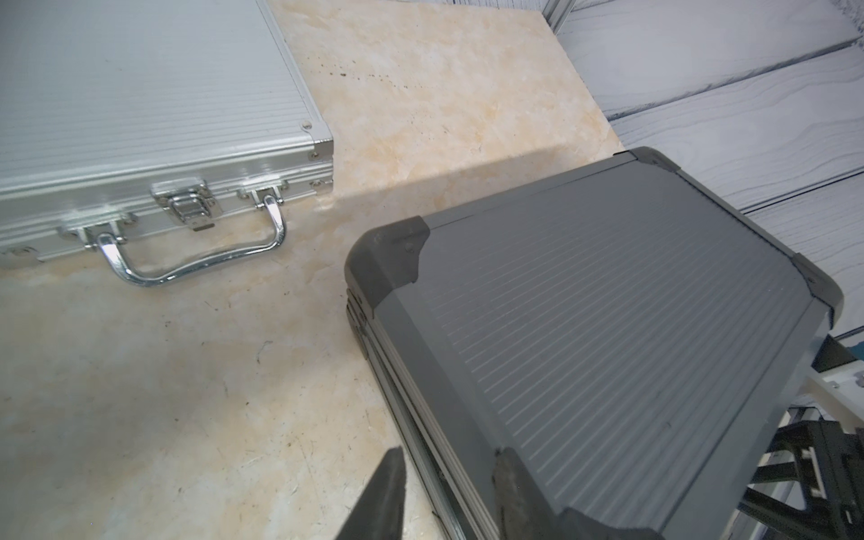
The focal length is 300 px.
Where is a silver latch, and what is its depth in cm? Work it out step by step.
Pixel: (184, 197)
Edge pixels: (173, 180), (205, 229)
Span in pixels = √((205 - 173)² + (229 - 180)²) = 59 px
Physical span ≈ 3.9 cm
Distance from the camera = focal length · physical span / span in pixels = 300 · 3.9 / 59 = 19.8 cm
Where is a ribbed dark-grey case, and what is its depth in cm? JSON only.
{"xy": [583, 319], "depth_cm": 17.1}
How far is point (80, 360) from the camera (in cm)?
17.9
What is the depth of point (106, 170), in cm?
16.6
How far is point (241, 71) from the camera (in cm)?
21.5
